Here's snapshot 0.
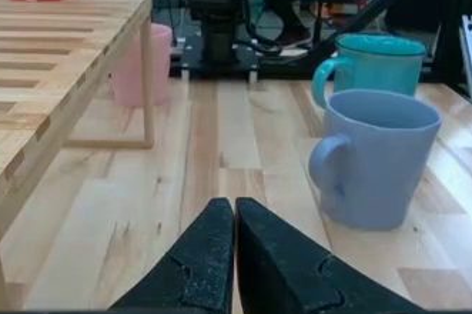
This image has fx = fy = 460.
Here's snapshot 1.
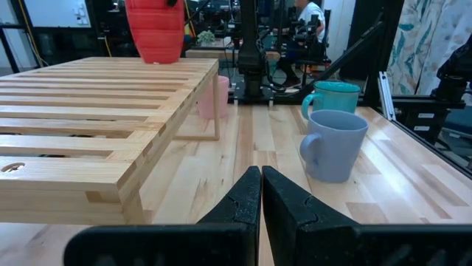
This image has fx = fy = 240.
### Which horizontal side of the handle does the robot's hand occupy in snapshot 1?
Left.

